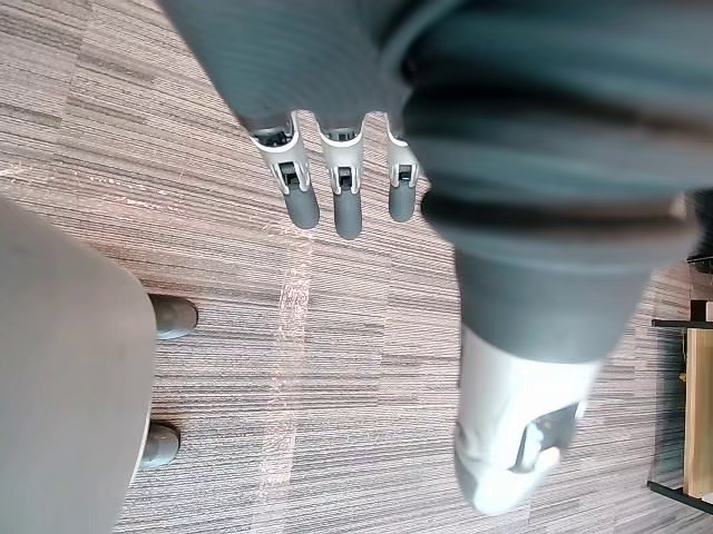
depth reading for the point at <654, 443>: 1245 mm.
estimated 3D distance, the point at <505, 477> to the point at <45, 30>: 719 mm.
the point at <654, 443> to the point at <368, 282> straight line: 1359 mm.
further back: the point at <505, 477> or the point at <67, 168>: The point at <67, 168>.
the point at <217, 120> z distance from camera: 550 mm.
range to the point at <45, 30>: 453 mm.
